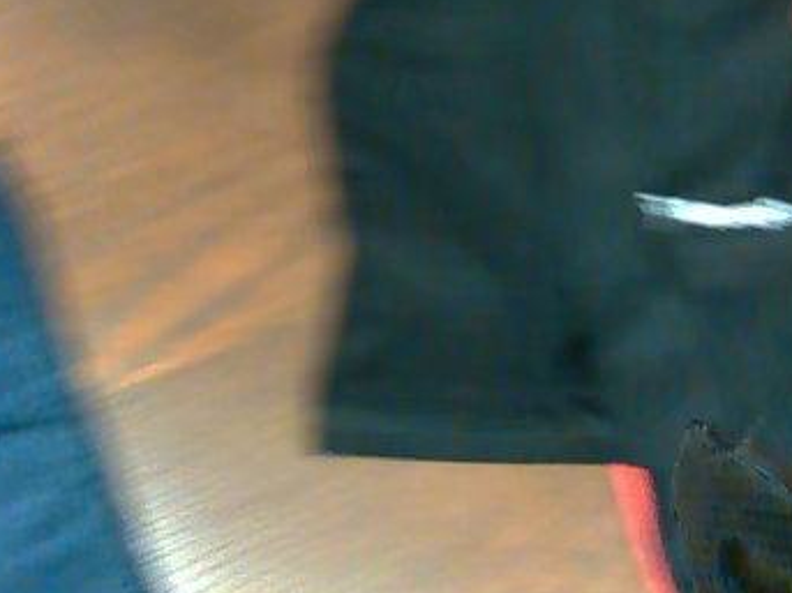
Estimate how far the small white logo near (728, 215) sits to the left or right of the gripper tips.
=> right by 7.4 inches
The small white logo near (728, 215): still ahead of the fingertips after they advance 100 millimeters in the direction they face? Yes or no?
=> yes
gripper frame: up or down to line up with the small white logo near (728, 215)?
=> down
